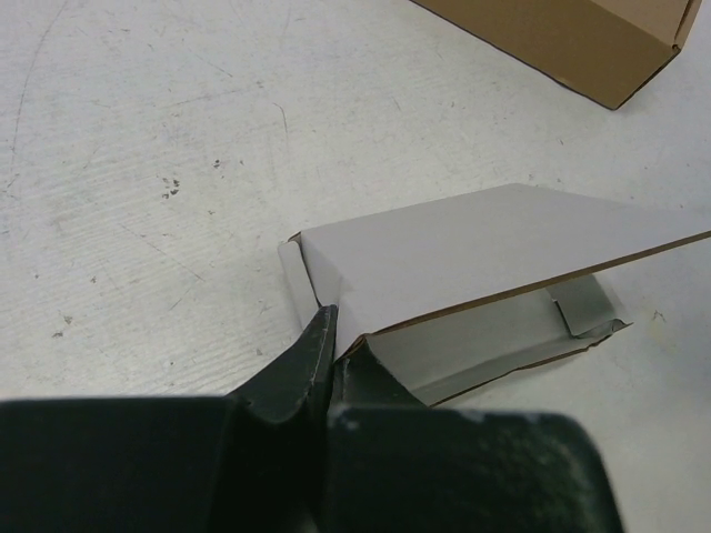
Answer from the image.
Between the spot at pixel 439,72 and the spot at pixel 580,325, the nearer to the camera turns out to be the spot at pixel 580,325.
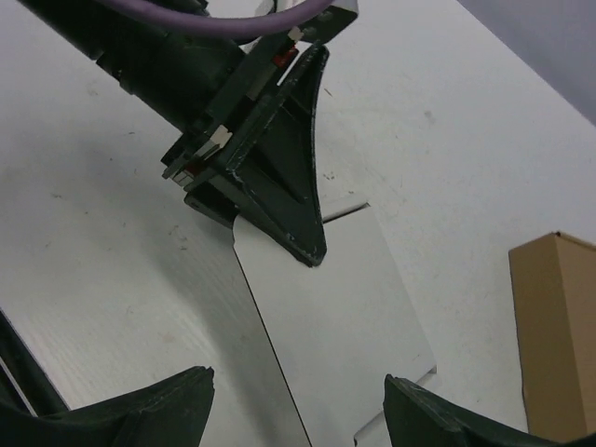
Between the spot at pixel 415,339 and the spot at pixel 80,129, the nearer to the camera turns out to be the spot at pixel 415,339.
